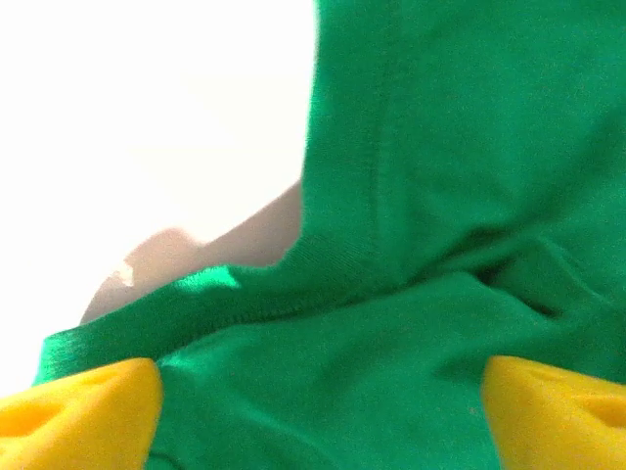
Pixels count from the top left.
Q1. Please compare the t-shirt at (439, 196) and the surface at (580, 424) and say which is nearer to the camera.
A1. the surface at (580, 424)

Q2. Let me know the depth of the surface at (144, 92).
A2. about 0.102 metres

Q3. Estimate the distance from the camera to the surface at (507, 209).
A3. about 0.115 metres

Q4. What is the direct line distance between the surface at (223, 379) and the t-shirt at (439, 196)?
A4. about 0.080 metres

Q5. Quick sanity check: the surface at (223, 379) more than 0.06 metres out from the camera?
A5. yep

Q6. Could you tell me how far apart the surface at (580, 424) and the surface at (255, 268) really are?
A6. about 0.080 metres

